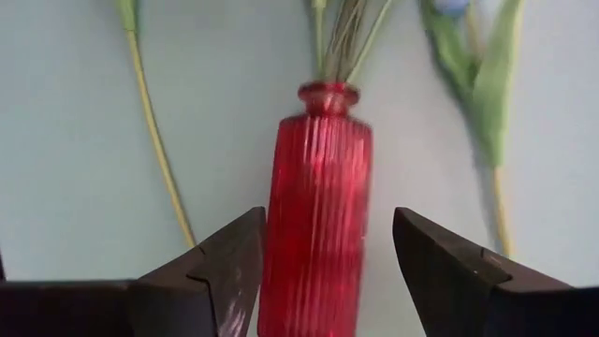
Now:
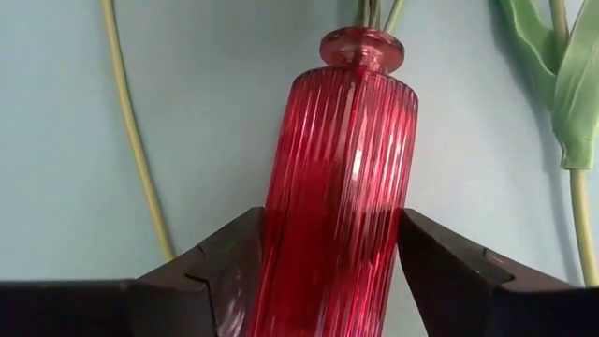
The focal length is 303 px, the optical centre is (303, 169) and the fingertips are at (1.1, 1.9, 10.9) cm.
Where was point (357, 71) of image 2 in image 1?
[324, 116]
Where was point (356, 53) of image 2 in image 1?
[322, 102]
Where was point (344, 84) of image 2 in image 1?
[315, 127]
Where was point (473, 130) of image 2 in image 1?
[420, 141]
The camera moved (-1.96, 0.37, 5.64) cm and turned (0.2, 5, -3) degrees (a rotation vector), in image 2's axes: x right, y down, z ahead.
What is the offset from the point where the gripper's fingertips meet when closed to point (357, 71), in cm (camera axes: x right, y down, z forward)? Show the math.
Same point in image 1: (324, 116)
Lens distortion: small
With the camera's turn undone = (324, 116) rotated by (-0.2, -5, 3) degrees = (300, 118)
Shift in x = 300 - 357 = -57 px
Pixels from centre = 300 - 303 = -3 px
Depth = (focal length * move right - pixels from centre * move ahead) / shift = (303 * (-1.96) - (-3) * 5.64) / (-57) = (-593.88 - (-16.92)) / (-57) = -576.96 / (-57) = 10.1 cm
Right of the camera = (x - centre x) * depth / focal length = (357 - 303) * 10.1 / 303 = 1.8 cm
Down from the camera = (y - centre y) * depth / focal length = (71 - 169) * 10.1 / 303 = -3.3 cm
From the fingertips = (right, down, depth) - fingertips = (1.8, -3.3, 10.1) - (1.1, 1.9, 10.9) = (0.7, -5.2, -0.8) cm
Between the fingers? no
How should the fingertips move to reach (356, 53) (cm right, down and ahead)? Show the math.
Same point in image 1: (322, 102)
Lens distortion: small
With the camera's turn undone = (322, 102) rotated by (-0.2, -5, 3) degrees = (299, 104)
Shift in x = 299 - 356 = -57 px
Pixels from centre = 299 - 303 = -4 px
Depth = (focal length * move right - pixels from centre * move ahead) / shift = (303 * (-1.96) - (-4) * 5.64) / (-57) = (-593.88 - (-22.56)) / (-57) = -571.32 / (-57) = 10.0 cm
Right of the camera = (x - centre x) * depth / focal length = (356 - 303) * 10.0 / 303 = 1.7 cm
Down from the camera = (y - centre y) * depth / focal length = (53 - 169) * 10.0 / 303 = -3.8 cm
From the fingertips = (right, down, depth) - fingertips = (1.7, -3.8, 10.0) - (1.1, 1.9, 10.9) = (0.6, -5.7, -0.9) cm
Between the fingers? no
